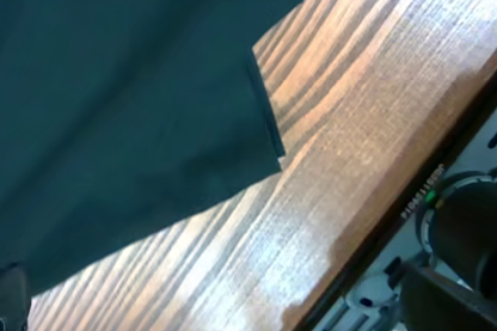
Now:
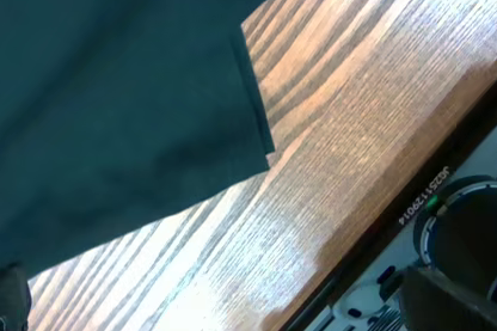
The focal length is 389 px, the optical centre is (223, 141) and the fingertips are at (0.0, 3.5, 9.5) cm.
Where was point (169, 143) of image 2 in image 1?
[193, 151]
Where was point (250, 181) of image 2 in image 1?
[265, 182]
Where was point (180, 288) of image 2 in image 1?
[207, 282]
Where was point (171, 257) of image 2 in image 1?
[198, 254]
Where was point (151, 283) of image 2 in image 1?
[181, 278]
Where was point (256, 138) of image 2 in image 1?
[268, 143]
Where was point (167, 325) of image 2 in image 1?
[196, 318]
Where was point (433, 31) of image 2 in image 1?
[421, 46]
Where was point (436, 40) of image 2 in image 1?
[425, 53]
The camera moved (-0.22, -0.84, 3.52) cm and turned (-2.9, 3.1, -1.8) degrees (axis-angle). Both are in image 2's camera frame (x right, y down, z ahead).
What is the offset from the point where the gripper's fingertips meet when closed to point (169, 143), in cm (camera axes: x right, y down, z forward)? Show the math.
Same point in image 1: (193, 151)
Lens distortion: small
With the camera's turn undone = (193, 151) rotated by (2.9, -3.1, 1.8) degrees = (172, 130)
Parallax in y = 130 - 143 = -13 px
Pixels from centre = 130 - 141 = -11 px
Depth = (focal length * move down - pixels from centre * move ahead) / parallax = (389 * (-0.84) - (-11) * 3.52) / (-13) = (-326.76 - (-38.72)) / (-13) = -288.04 / (-13) = 22.2 cm
Right of the camera = (x - centre x) * depth / focal length = (169 - 223) * 22.2 / 389 = -3.1 cm
Down from the camera = (y - centre y) * depth / focal length = (143 - 141) * 22.2 / 389 = 0.1 cm
Offset = (right, down, depth) - fingertips = (-3.1, 0.1, 22.2) - (0.0, 3.5, 9.5) = (-3.1, -3.4, 12.7) cm
Is that point where the fingertips would close? no
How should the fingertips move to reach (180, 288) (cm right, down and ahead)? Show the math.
Same point in image 1: (207, 282)
Lens distortion: small
With the camera's turn undone = (207, 282) rotated by (2.9, -3.1, 1.8) degrees = (182, 260)
Parallax in y = 260 - 288 = -28 px
Pixels from centre = 260 - 141 = 119 px
Depth = (focal length * move down - pixels from centre * move ahead) / parallax = (389 * (-0.84) - 119 * 3.52) / (-28) = (-326.76 - 418.88) / (-28) = -745.64 / (-28) = 26.6 cm
Right of the camera = (x - centre x) * depth / focal length = (180 - 223) * 26.6 / 389 = -2.9 cm
Down from the camera = (y - centre y) * depth / focal length = (288 - 141) * 26.6 / 389 = 10.1 cm
Offset = (right, down, depth) - fingertips = (-2.9, 10.1, 26.6) - (0.0, 3.5, 9.5) = (-2.9, 6.6, 17.1) cm
Is that point where the fingertips would close? no
